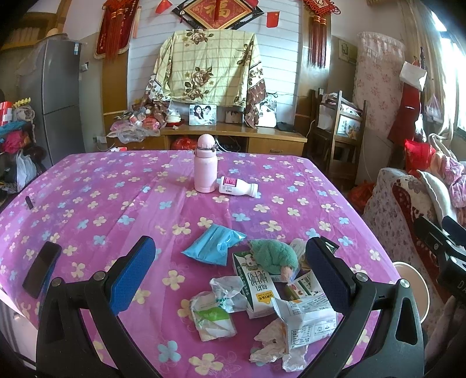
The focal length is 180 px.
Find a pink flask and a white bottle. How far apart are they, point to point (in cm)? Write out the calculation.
Pink flask: pixel (206, 163), depth: about 48.2 cm
White bottle: pixel (235, 187), depth: about 50.1 cm
Offset in the image plane: about 10.3 cm
Depth offset = 50.1 - 48.2 = 1.9 cm
Straight-line distance = sqrt(offset in the image plane^2 + depth offset^2) = sqrt(10.3^2 + 1.9^2) = 10.5 cm
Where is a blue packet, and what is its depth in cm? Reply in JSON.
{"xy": [211, 247], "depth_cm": 32.5}
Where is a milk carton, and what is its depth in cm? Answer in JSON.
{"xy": [259, 290], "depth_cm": 23.6}
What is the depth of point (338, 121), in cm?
126.3
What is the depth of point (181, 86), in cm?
139.4
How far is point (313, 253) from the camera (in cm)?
9.8
